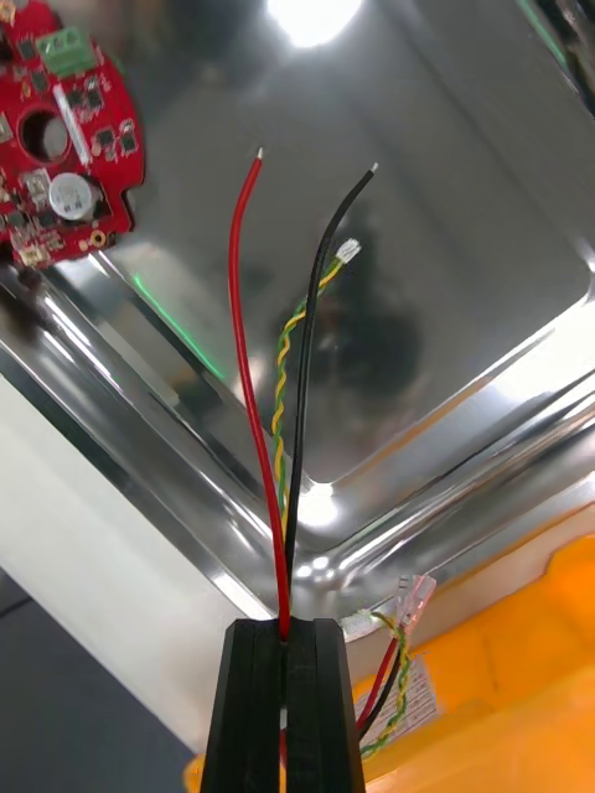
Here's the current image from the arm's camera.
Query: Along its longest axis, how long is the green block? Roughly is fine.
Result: Approx. 2 centimetres
